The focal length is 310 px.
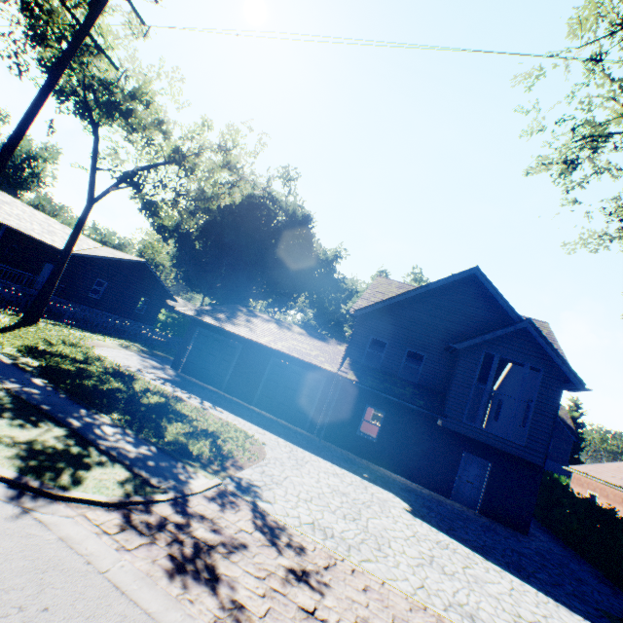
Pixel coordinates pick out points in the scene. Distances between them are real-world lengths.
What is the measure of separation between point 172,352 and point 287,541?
24315 mm

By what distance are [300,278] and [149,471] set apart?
48.7 m

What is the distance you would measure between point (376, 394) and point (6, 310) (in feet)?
66.6

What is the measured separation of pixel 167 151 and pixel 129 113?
2893 millimetres

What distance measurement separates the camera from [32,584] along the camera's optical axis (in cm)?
335

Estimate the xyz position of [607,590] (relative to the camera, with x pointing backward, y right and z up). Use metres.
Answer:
(-10.56, 10.05, -9.46)

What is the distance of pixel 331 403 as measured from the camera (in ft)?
55.0

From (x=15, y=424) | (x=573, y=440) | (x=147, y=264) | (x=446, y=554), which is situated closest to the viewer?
(x=15, y=424)

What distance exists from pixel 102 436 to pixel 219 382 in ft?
38.5

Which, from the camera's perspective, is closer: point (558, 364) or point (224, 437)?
point (224, 437)

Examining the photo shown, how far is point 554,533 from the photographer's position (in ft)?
50.2

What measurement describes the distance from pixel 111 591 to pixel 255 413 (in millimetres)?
12820

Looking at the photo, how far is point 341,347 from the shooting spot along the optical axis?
2120 centimetres

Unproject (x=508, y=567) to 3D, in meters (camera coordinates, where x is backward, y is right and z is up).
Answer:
(-9.16, 5.80, -7.52)

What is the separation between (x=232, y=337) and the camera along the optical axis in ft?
63.0

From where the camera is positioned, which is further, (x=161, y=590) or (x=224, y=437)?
(x=224, y=437)

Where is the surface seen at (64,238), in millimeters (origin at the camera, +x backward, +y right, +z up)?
(-24500, -19409, 5780)

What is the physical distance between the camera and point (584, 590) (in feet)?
31.8

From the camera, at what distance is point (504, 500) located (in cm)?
1388

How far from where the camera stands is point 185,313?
1897 cm

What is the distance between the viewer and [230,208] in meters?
41.7

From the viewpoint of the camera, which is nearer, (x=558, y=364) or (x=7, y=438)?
(x=7, y=438)

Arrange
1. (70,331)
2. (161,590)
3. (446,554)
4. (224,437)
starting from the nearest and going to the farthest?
(161,590)
(446,554)
(224,437)
(70,331)
